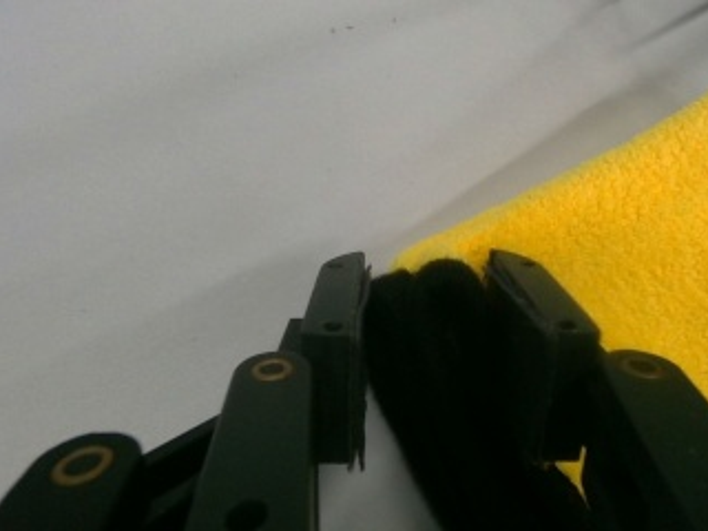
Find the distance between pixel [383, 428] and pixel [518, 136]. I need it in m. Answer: 0.101 m
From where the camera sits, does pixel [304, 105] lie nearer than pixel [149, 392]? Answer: no
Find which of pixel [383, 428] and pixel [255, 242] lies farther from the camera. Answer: pixel [255, 242]
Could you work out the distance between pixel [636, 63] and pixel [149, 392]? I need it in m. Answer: 0.187 m
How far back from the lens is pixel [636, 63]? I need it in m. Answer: 0.167 m
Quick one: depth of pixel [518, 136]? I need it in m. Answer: 0.146 m
